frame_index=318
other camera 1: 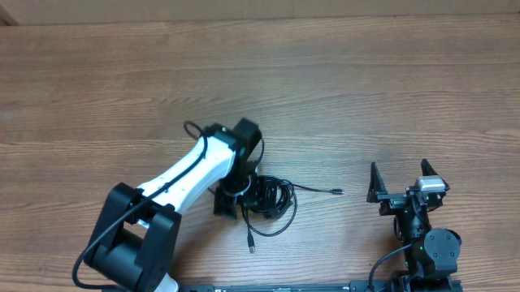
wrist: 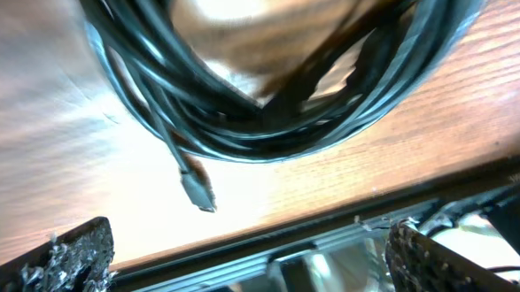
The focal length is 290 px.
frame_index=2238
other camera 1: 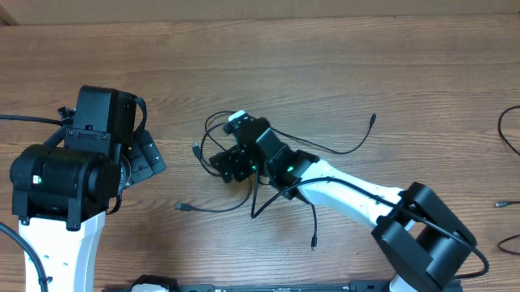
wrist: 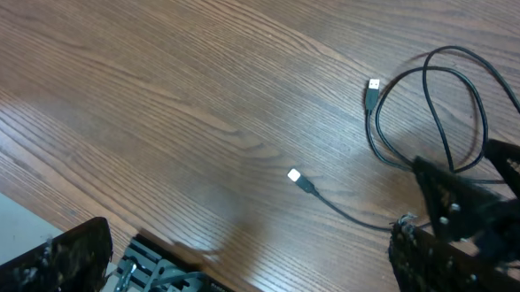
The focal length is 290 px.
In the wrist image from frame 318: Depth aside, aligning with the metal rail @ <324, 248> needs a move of 6.6 cm right and 14.1 cm down.
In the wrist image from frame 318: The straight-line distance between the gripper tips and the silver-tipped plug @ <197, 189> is 8.3 cm.
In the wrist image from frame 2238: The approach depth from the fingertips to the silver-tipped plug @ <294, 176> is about 26.2 cm.
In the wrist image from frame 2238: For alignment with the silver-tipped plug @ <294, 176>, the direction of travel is right.
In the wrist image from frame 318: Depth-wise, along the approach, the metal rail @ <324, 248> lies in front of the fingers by 12.1 cm.
